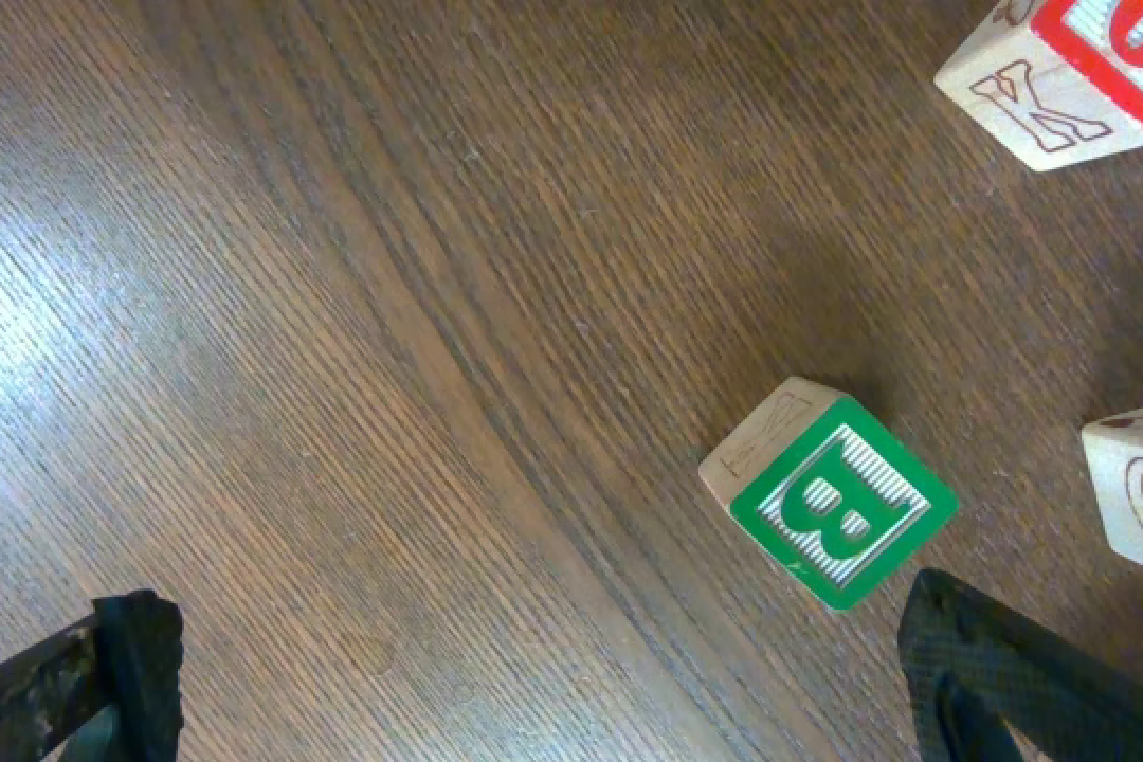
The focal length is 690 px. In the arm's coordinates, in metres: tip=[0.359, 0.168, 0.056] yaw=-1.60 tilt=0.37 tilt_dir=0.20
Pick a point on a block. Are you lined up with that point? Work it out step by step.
Block: at (1072, 73)
Spot straight below the gripper: (549, 473)
Offset right in the picture ≈ 0.111 m
Offset up in the picture ≈ 0.095 m
Picture right, in the arm's axes = (cos(yaw), sin(yaw)) = (cos(-1.60), sin(-1.60)) = (-0.029, -1.000)
Picture up, in the arm's axes = (-sin(yaw), cos(yaw)) = (1.000, -0.029)
Move = offset right · picture right + offset up · picture up = 0.111 · (-0.029, -1.000) + 0.095 · (1.000, -0.029) = (0.092, -0.114) m
Target = tip + move = (0.359, 0.168) + (0.092, -0.114) = (0.451, 0.054) m
Length of the move = √(0.092² + (-0.114)²) = 0.146 m
Lined up (within 0.02 m)? 0.146 ≥ 0.02, so no
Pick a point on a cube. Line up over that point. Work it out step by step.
Cube: at (1137, 443)
Spot straight below the gripper: (549, 473)
Offset right in the picture ≈ 0.147 m
Offset up in the picture ≈ 0.013 m
Picture right, in the arm's axes = (cos(yaw), sin(yaw)) = (cos(-1.60), sin(-1.60)) = (-0.029, -1.000)
Picture up, in the arm's axes = (-sin(yaw), cos(yaw)) = (1.000, -0.029)
Move = offset right · picture right + offset up · picture up = 0.147 · (-0.029, -1.000) + 0.013 · (1.000, -0.029) = (0.009, -0.147) m
Target = tip + move = (0.359, 0.168) + (0.009, -0.147) = (0.368, 0.021) m
Length of the move = √(0.009² + (-0.147)²) = 0.147 m
Lined up before moving (within 0.02 m)? 0.147 ≥ 0.02, so no
